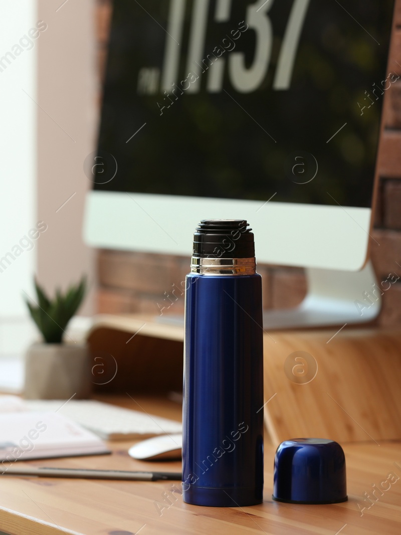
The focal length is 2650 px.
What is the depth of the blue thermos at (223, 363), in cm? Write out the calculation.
Edge pixels: (223, 220), (223, 506)
True size across the view ≈ 24.6 cm
Apparent size = 506 - 220 = 286 px
Distance = focal length × true size / apparent size = 2650 × 24.6 / 286 = 227.9 cm
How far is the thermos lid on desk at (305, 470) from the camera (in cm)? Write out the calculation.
Edge pixels: (273, 470), (345, 470)
True size across the view ≈ 6.2 cm
Apparent size = 345 - 273 = 72 px
Distance = focal length × true size / apparent size = 2650 × 6.2 / 72 = 228.2 cm
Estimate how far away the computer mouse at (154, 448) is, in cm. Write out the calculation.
Edge pixels: (128, 450), (182, 446)
True size across the view ≈ 5.0 cm
Apparent size = √((182 - 128)² + (450 - 446)²) = 54 px
Distance = focal length × true size / apparent size = 2650 × 5.0 / 54 = 245.4 cm
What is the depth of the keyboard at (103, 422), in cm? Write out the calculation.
Edge pixels: (25, 400), (159, 435)
True size across the view ≈ 13.8 cm
Apparent size = √((159 - 25)² + (435 - 400)²) = 138 px
Distance = focal length × true size / apparent size = 2650 × 13.8 / 138 = 265.0 cm
